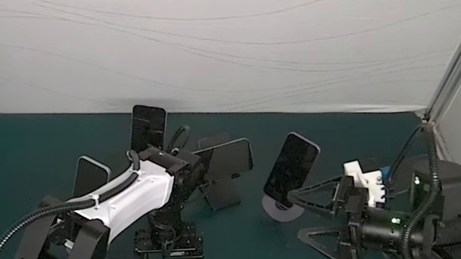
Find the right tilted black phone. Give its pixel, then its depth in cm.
(297, 150), 97.6 cm
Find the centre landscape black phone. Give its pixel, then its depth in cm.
(201, 166), 87.1 cm
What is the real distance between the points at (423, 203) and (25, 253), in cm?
47.8
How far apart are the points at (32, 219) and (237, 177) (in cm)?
58.3
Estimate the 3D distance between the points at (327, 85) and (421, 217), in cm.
66.7
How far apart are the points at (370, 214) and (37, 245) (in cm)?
42.9
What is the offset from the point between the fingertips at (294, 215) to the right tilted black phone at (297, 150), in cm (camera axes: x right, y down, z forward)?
5.9, -10.2, 23.1
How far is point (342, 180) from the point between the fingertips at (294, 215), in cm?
10.3
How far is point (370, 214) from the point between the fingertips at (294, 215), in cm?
11.1
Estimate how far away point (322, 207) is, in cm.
66.2
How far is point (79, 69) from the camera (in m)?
1.160
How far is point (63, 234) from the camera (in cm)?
60.8
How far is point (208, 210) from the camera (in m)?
1.069
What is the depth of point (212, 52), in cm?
115.9
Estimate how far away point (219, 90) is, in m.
1.195
